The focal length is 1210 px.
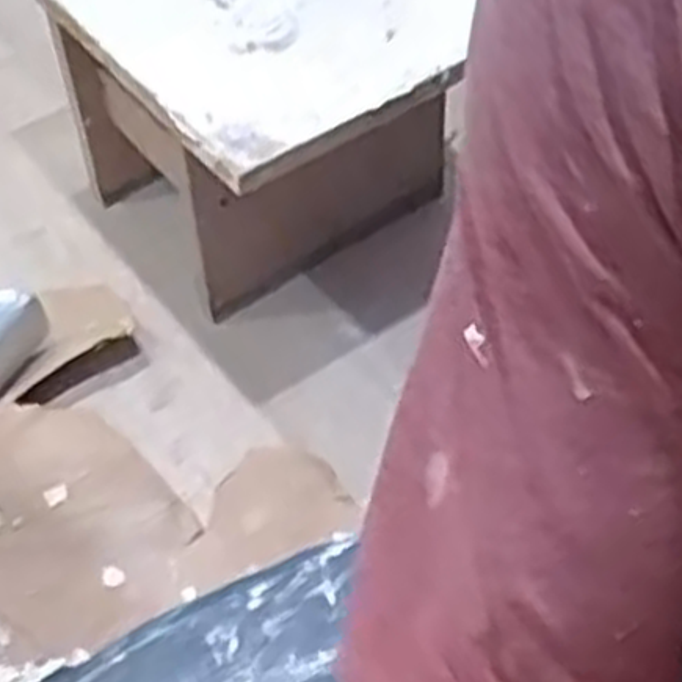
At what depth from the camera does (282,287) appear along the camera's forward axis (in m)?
1.073

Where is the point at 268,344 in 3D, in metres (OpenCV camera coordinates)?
(-0.062, 0.003, 1.042)

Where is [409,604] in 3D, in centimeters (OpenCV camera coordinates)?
(2.1, 8.2, 37.6)

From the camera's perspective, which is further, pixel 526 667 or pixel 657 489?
pixel 526 667

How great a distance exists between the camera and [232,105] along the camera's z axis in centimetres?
82.7

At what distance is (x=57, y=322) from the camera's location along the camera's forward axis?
106.3 centimetres

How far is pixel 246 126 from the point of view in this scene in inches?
31.93

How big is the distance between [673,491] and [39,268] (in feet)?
2.945

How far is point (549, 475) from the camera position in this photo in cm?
31.3

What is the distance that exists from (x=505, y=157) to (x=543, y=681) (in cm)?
14.7

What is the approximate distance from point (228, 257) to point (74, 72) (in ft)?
0.684

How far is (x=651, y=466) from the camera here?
301 mm

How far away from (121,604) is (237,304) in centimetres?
29.8

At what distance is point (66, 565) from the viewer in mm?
886

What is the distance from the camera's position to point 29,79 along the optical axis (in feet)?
4.317

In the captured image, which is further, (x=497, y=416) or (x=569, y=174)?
(x=497, y=416)

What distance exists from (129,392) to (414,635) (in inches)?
26.36

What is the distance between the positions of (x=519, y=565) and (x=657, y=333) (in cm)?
7.7

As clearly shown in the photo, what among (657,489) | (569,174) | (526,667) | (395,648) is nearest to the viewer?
(569,174)

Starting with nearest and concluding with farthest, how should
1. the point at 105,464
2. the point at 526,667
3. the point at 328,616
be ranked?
the point at 526,667, the point at 328,616, the point at 105,464

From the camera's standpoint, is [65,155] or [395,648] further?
[65,155]

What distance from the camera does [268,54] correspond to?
866 mm

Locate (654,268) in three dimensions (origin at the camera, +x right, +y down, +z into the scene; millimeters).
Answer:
(71, -16, 279)
